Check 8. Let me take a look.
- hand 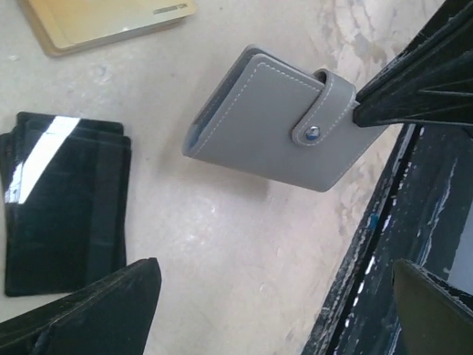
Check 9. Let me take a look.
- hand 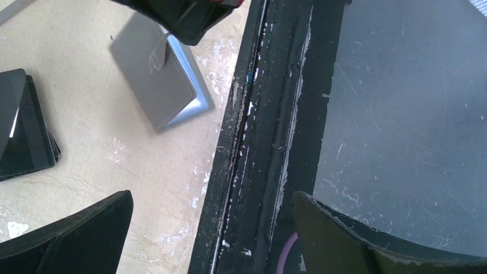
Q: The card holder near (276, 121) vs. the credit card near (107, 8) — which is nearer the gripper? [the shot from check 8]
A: The card holder
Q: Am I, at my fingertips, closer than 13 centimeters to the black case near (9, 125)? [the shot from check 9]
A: No
